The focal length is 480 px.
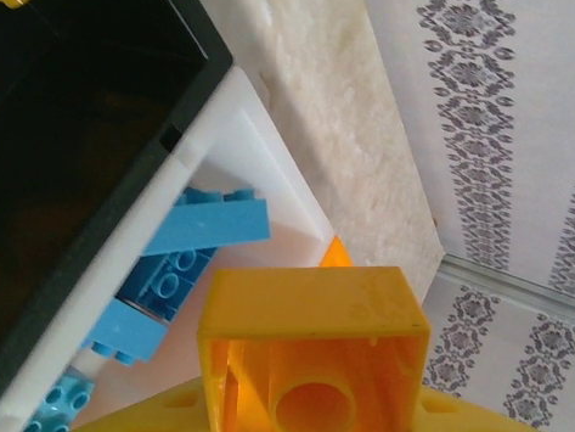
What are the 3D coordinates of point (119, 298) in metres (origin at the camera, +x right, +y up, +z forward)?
(-0.075, -0.037, 0.215)

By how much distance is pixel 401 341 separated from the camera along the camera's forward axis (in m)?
0.074

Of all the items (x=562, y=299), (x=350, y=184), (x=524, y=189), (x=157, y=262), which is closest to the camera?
(x=157, y=262)

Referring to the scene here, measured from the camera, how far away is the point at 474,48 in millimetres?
364

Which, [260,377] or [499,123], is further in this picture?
[499,123]

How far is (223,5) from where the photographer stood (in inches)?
9.83

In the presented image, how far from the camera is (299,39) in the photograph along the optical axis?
0.309 m

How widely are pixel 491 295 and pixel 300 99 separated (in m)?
0.638

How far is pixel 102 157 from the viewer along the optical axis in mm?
143

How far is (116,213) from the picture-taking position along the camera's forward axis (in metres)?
0.136

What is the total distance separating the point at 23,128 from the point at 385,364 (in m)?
0.145

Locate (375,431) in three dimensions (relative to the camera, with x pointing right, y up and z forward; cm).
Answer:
(1.6, -3.9, 8.4)

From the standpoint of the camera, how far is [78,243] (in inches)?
5.12

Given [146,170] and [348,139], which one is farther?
[348,139]

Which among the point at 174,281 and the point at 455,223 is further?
the point at 455,223

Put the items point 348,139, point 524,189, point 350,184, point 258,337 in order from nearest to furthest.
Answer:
1. point 258,337
2. point 348,139
3. point 350,184
4. point 524,189

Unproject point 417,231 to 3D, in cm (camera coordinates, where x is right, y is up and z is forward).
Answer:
(17.8, -2.2, 64.7)

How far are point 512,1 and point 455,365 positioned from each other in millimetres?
637

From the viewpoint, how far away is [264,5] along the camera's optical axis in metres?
0.274

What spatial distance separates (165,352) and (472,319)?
696mm

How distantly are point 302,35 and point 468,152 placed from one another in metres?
0.272

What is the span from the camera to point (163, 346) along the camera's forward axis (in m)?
0.245

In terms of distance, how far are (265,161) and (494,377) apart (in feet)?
2.385
